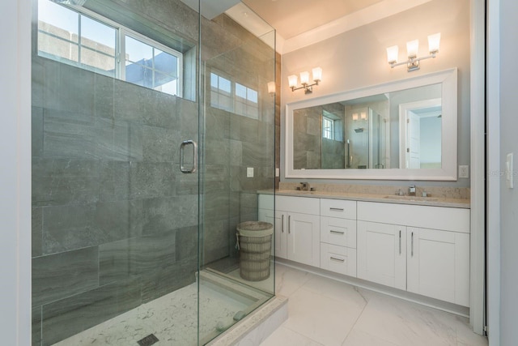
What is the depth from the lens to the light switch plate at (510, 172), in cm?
75.0
